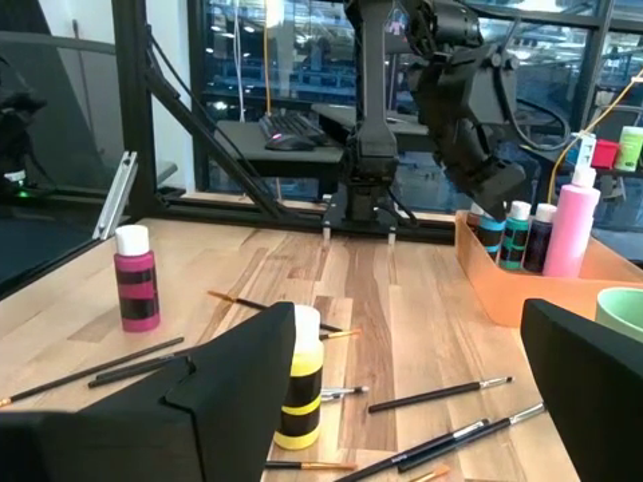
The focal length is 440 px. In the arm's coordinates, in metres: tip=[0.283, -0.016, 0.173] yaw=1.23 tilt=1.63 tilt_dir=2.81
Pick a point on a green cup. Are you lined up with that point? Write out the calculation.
Green cup: at (642, 313)
Spot straight below the gripper: below the picture
Offset right in the picture ≈ 0.215 m
Offset up in the picture ≈ 0.220 m
Picture right, in the arm's axes = (cos(yaw), sin(yaw)) = (cos(1.23), sin(1.23)) = (0.334, 0.942)
Picture up, in the arm's axes = (-sin(yaw), cos(yaw)) = (-0.942, 0.334)
Move = offset right · picture right + offset up · picture up = 0.215 · (0.334, 0.942) + 0.220 · (-0.942, 0.334) = (-0.135, 0.276) m
Goal = tip + move = (0.283, -0.016) + (-0.135, 0.276) = (0.148, 0.260) m
Length of the move = √((-0.135)² + 0.276²) = 0.307 m
Lined up (within 0.02 m)? 0.307 ≥ 0.02, so no
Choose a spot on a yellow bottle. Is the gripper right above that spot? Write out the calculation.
Yellow bottle: at (296, 433)
Spot straight below the gripper: below the picture
Offset right in the picture ≈ -0.051 m
Offset up in the picture ≈ 0.145 m
Picture right, in the arm's axes = (cos(yaw), sin(yaw)) = (cos(1.23), sin(1.23)) = (0.334, 0.942)
Picture up, in the arm's axes = (-sin(yaw), cos(yaw)) = (-0.942, 0.334)
Move = offset right · picture right + offset up · picture up = -0.051 · (0.334, 0.942) + 0.145 · (-0.942, 0.334) = (-0.154, 0.000) m
Goal = tip + move = (0.283, -0.016) + (-0.154, 0.000) = (0.129, -0.016) m
Length of the move = √((-0.154)² + 0.000²) = 0.154 m
Lined up (within 0.02 m)? 0.154 ≥ 0.02, so no
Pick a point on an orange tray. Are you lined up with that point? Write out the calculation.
Orange tray: at (505, 288)
Spot straight below the gripper: below the picture
Offset right in the picture ≈ 0.142 m
Offset up in the picture ≈ 0.339 m
Picture right, in the arm's axes = (cos(yaw), sin(yaw)) = (cos(1.23), sin(1.23)) = (0.334, 0.942)
Picture up, in the arm's axes = (-sin(yaw), cos(yaw)) = (-0.942, 0.334)
Move = offset right · picture right + offset up · picture up = 0.142 · (0.334, 0.942) + 0.339 · (-0.942, 0.334) = (-0.272, 0.247) m
Goal = tip + move = (0.283, -0.016) + (-0.272, 0.247) = (0.011, 0.231) m
Length of the move = √((-0.272)² + 0.247²) = 0.367 m
Lined up (within 0.02 m)? 0.367 ≥ 0.02, so no
